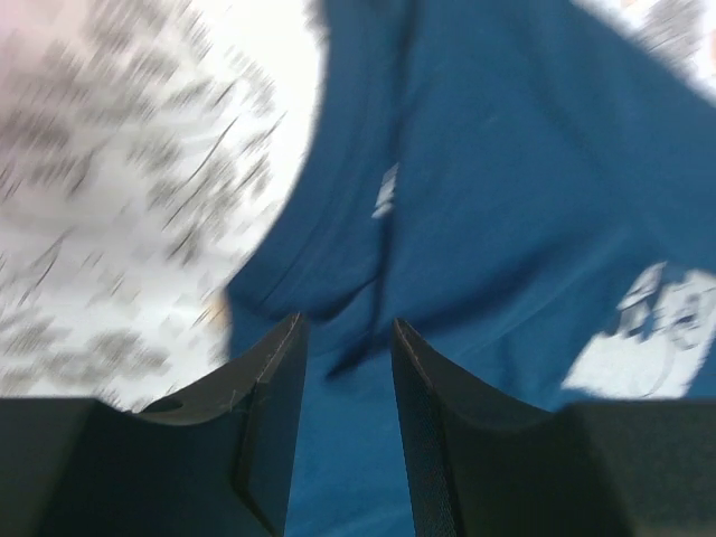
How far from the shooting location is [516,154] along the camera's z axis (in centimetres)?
22.1

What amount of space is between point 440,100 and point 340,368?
137mm

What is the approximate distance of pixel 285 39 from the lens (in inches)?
6.90

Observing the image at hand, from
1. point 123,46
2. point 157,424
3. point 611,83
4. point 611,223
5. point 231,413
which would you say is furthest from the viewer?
point 611,223

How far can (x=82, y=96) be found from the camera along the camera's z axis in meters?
0.157

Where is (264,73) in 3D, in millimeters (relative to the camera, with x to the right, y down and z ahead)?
(-34, -80, 176)

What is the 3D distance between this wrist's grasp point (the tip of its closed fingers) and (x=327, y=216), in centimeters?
6.7

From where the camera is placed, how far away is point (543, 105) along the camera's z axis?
0.721 feet

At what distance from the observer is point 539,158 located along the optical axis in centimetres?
22.8

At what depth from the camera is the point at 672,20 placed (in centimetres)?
24.3

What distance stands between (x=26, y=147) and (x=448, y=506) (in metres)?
0.177

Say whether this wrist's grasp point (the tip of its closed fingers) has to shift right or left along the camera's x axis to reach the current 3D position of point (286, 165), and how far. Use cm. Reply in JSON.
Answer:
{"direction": "left", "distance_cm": 2.5}

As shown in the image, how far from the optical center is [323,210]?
19.8 centimetres

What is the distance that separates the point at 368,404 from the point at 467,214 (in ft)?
0.369

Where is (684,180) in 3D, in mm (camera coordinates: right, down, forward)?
(213, -59, 276)

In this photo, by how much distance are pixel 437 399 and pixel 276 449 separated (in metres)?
0.043

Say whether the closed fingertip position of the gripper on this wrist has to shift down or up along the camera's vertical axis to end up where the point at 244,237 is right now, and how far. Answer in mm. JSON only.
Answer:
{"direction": "up", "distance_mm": 33}

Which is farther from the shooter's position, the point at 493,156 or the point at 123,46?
the point at 493,156

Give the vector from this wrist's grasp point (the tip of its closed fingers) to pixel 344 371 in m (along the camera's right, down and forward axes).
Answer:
(-0.001, 0.032, 0.072)

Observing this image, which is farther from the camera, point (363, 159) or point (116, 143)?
point (363, 159)

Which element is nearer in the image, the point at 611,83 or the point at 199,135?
the point at 199,135

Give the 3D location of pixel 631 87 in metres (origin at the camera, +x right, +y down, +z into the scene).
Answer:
(0.156, -0.102, 0.239)

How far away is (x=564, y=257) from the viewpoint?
250mm

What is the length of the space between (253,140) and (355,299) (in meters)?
0.086

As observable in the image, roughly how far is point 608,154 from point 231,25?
209mm

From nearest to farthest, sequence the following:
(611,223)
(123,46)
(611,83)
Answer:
(123,46) < (611,83) < (611,223)

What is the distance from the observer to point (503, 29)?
202 mm
